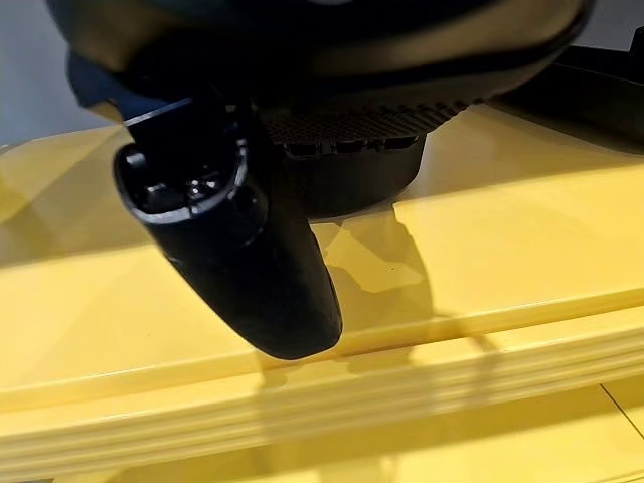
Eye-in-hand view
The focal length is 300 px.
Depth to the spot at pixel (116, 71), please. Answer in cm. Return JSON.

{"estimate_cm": 5.0}

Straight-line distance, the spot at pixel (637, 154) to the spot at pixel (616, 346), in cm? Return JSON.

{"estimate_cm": 17.0}

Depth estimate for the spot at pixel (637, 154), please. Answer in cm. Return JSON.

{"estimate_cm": 20.9}

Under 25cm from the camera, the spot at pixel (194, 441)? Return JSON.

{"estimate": true}

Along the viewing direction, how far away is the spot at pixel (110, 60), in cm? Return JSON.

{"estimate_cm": 4.8}

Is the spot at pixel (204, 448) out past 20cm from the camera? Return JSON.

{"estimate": false}

